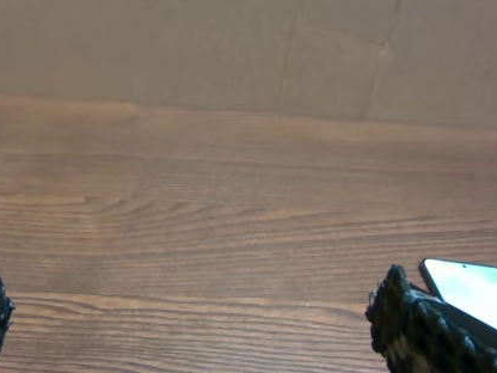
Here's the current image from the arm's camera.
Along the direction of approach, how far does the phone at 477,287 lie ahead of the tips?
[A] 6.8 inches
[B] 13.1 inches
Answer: A
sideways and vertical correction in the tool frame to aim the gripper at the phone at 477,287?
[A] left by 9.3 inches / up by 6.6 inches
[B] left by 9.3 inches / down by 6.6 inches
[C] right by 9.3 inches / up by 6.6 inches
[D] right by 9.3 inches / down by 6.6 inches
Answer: D
